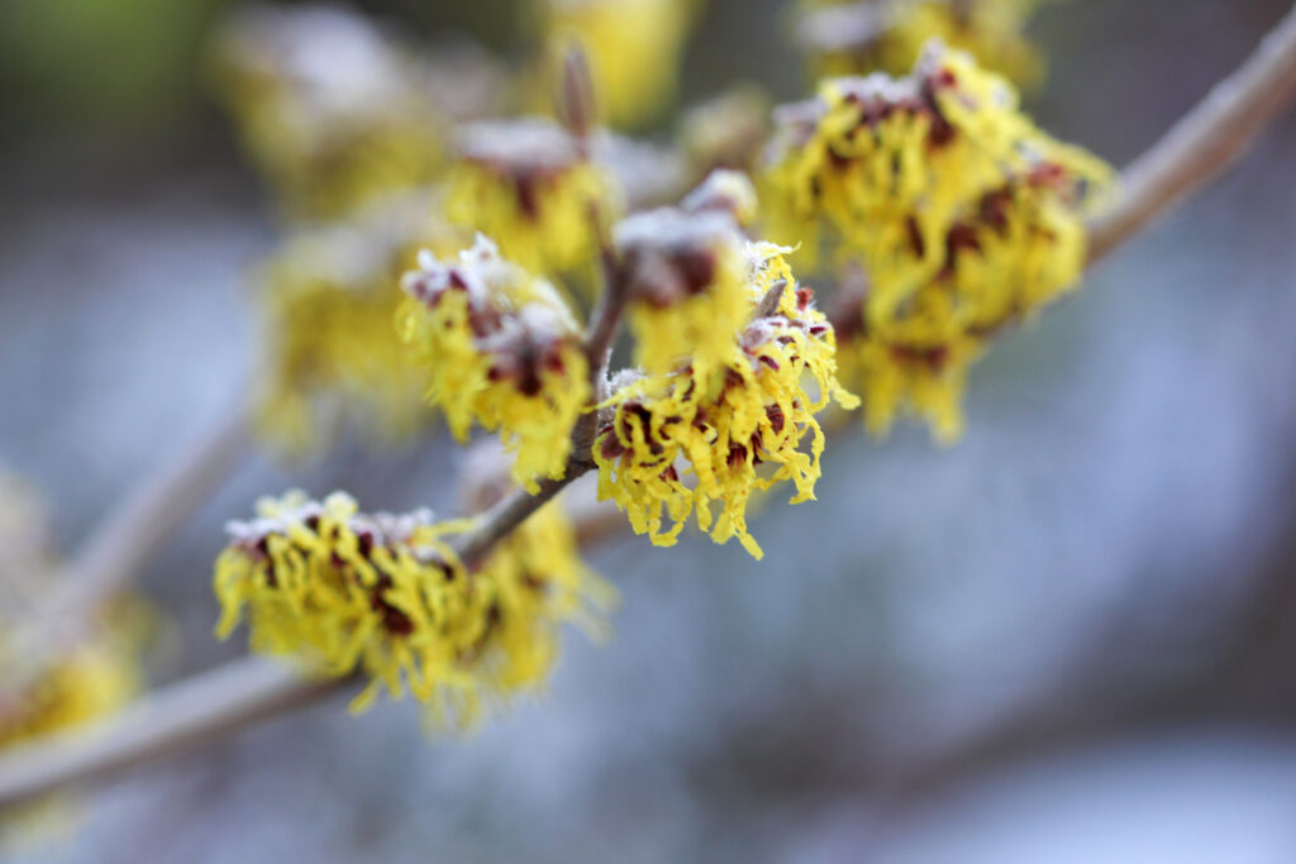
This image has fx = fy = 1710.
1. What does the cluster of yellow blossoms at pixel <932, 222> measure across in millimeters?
29
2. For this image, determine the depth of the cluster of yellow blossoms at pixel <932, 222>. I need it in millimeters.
143
